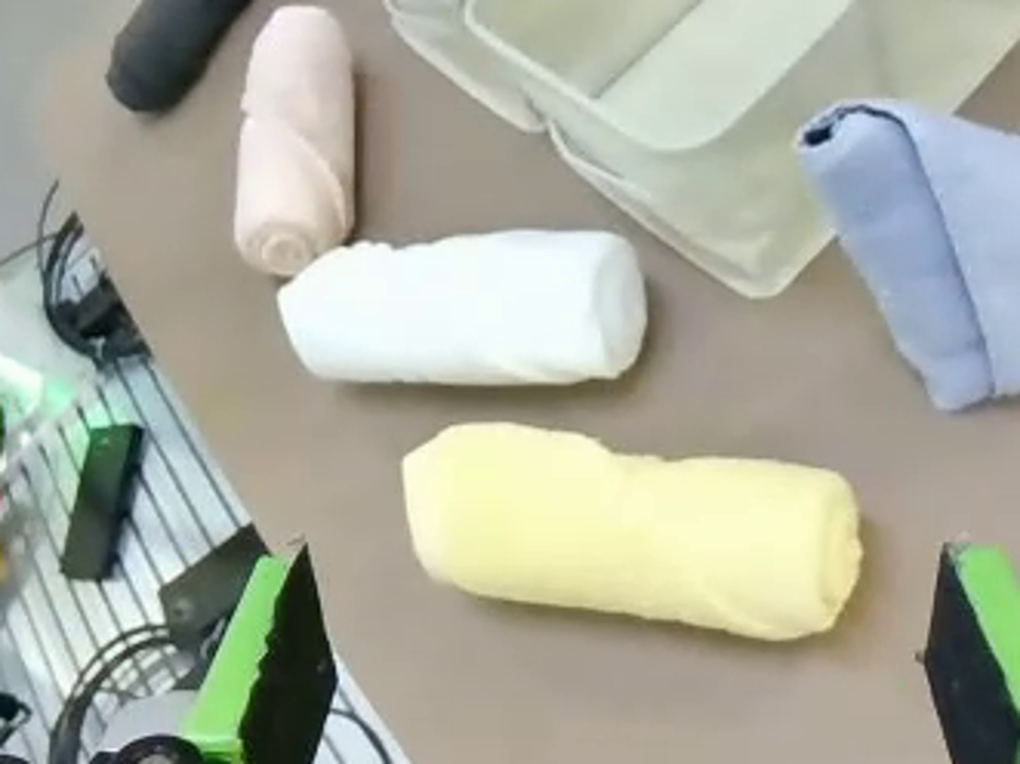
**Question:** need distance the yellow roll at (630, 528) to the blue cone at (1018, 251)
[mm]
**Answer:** 221 mm

